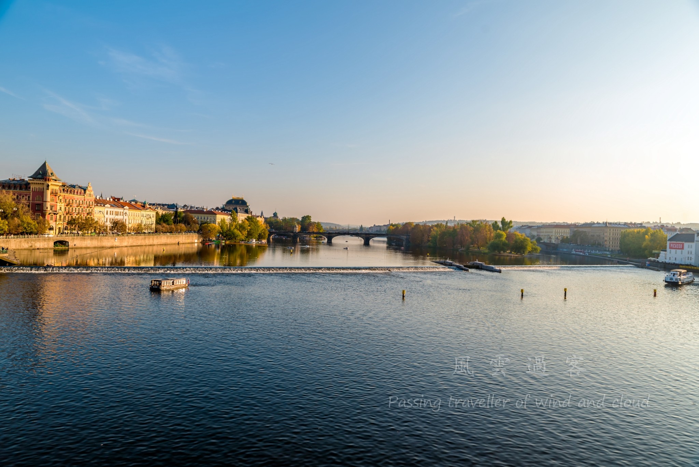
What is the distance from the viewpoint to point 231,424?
973 inches

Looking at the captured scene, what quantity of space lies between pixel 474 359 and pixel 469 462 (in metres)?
16.0

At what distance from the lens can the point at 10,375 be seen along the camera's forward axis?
97.2ft

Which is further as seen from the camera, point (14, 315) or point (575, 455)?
point (14, 315)

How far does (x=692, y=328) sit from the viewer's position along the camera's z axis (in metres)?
54.0

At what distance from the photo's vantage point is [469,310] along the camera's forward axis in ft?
197

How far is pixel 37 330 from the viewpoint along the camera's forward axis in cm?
4038

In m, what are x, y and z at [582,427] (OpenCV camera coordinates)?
(13.76, 11.47, 26.36)

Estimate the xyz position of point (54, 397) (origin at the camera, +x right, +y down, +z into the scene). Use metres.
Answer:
(-17.85, 9.90, 26.98)

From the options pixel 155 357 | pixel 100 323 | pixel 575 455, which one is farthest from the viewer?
pixel 100 323

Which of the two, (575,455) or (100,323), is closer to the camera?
(575,455)

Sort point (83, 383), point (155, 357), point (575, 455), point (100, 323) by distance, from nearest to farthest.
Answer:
point (575, 455)
point (83, 383)
point (155, 357)
point (100, 323)

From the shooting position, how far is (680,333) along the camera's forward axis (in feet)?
168

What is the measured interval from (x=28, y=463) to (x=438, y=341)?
32.4m

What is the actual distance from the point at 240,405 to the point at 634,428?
932 inches

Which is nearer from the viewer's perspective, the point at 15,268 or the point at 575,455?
the point at 575,455

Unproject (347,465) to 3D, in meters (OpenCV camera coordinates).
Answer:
(-0.07, 11.19, 21.55)

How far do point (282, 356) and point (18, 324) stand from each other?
2665 cm

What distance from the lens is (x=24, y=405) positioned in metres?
25.7

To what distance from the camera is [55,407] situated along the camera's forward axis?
2577cm

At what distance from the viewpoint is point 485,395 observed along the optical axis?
3011cm

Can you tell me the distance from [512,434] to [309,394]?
12.4m

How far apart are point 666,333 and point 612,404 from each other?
28.4 m
